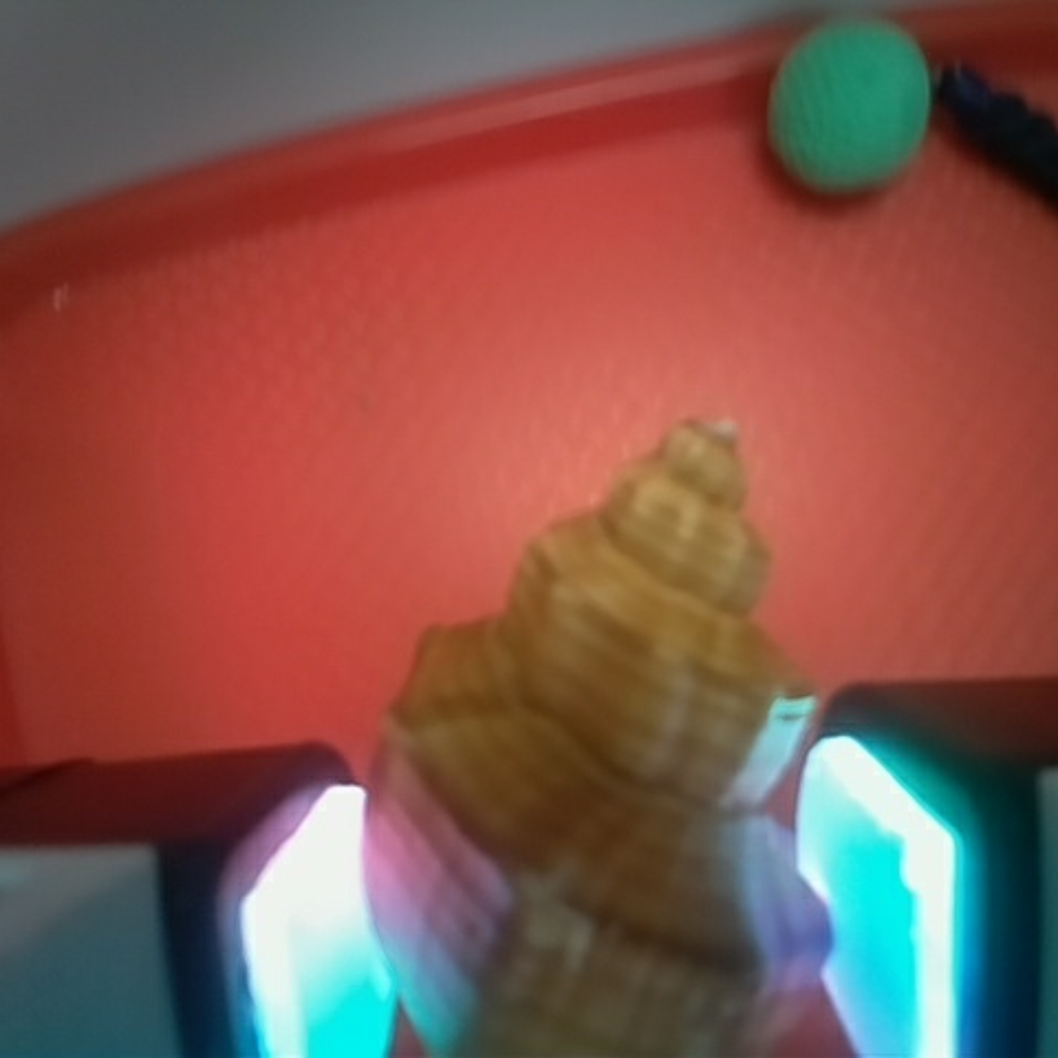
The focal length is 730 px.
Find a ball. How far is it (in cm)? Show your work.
Position in the image: (849, 106)
Opposite edges: (768, 106), (931, 106)
Size in pixels = 931 − 768 = 163 px
Real size ≈ 4.1 cm
Distance = focal length × real size ÷ size in pixels = 730 × 4.1 ÷ 163 = 18.4 cm
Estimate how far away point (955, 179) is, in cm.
19.9
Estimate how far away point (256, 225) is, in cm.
20.6
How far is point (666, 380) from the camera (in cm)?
20.1
